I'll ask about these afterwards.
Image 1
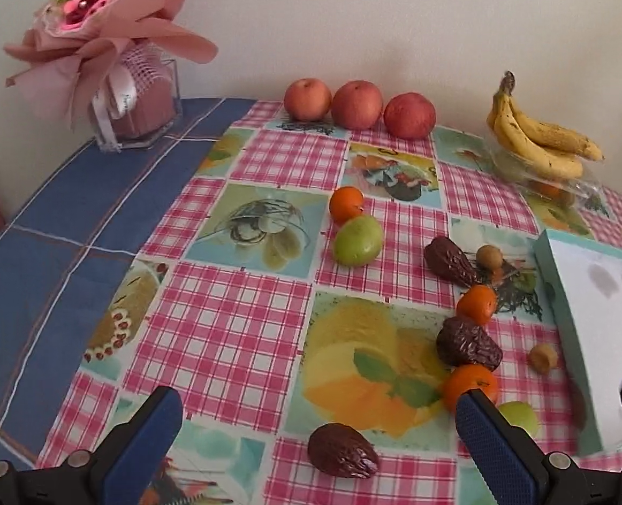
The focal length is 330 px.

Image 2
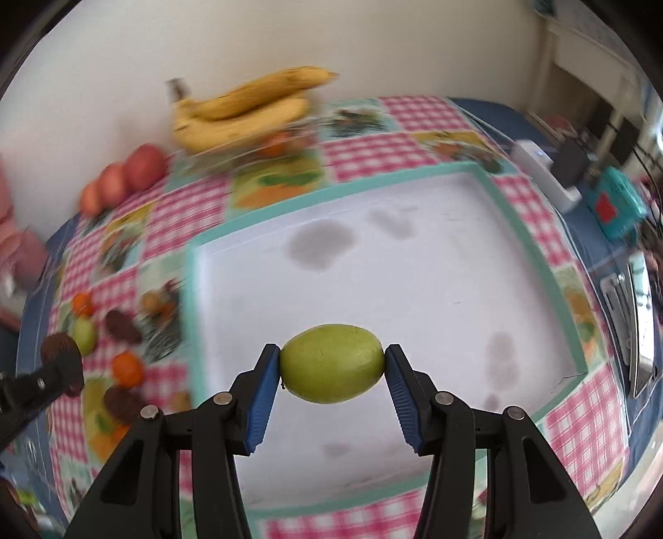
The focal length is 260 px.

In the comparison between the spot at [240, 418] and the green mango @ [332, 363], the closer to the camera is the spot at [240, 418].
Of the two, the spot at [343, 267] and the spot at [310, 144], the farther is the spot at [310, 144].
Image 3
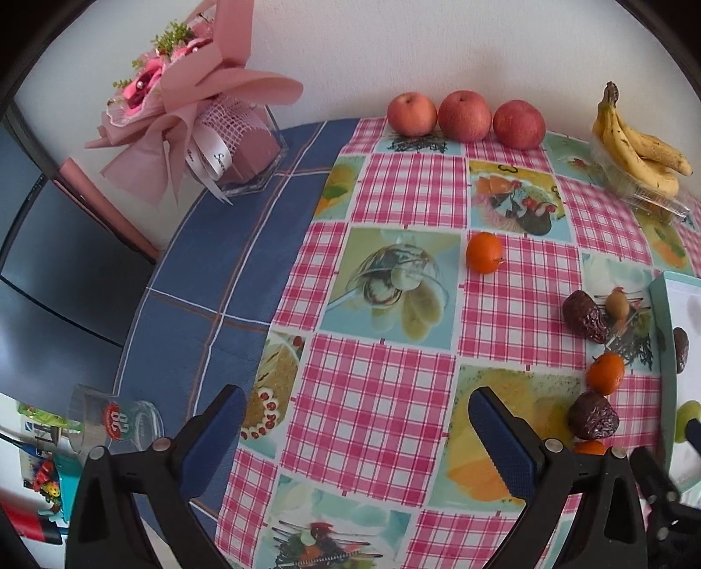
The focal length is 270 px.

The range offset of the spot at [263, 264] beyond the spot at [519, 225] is 64 millimeters.
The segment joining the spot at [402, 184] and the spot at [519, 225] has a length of 135 millimeters.
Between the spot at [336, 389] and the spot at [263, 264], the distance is 163 millimeters.
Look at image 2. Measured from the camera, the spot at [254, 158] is 280 millimeters away.
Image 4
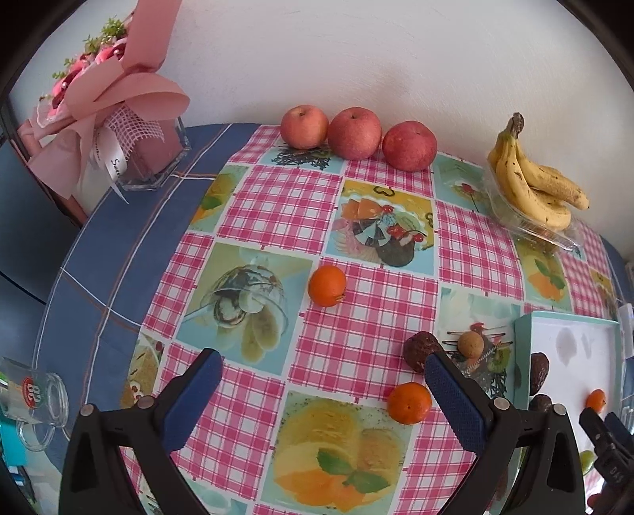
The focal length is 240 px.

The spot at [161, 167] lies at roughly 298 millimeters from the camera.
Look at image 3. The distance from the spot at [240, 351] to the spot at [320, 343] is 86 millimeters.
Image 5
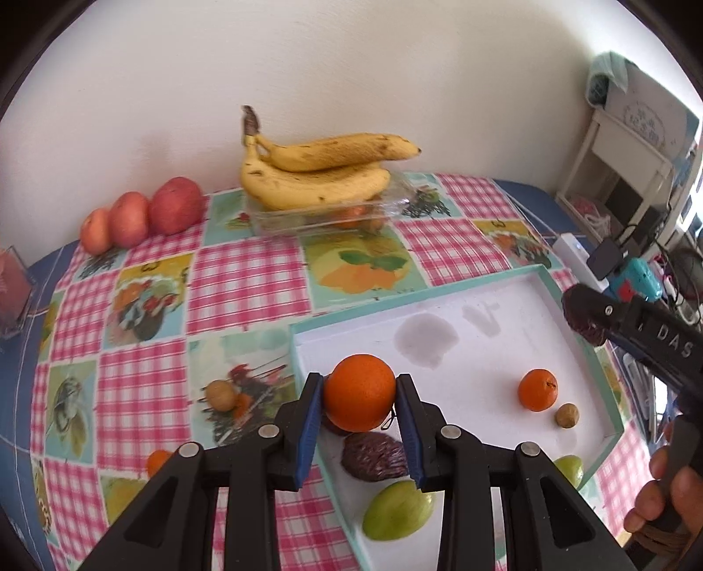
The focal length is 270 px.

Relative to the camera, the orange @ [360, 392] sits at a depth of 106 millimeters.
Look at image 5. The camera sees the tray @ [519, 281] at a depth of 272 millimeters.
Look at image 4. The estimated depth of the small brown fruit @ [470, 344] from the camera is 181 millimeters.
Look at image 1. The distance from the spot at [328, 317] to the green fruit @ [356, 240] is 65 millimeters.
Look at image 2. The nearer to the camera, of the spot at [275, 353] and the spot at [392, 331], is the spot at [275, 353].
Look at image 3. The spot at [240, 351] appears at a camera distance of 249 millimeters.
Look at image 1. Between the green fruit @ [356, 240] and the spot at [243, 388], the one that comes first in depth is the spot at [243, 388].
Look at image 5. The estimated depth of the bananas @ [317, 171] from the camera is 280 millimeters.
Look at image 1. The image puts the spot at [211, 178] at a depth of 363 millimeters.
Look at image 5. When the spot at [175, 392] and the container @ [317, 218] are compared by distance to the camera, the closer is the spot at [175, 392].
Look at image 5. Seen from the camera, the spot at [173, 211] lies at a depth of 259 millimeters.
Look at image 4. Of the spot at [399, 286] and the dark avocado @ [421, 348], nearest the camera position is the dark avocado @ [421, 348].
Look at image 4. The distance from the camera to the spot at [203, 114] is 359 millimeters.
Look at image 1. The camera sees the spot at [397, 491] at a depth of 158 millimeters.
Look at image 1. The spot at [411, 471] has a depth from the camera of 167 millimeters.
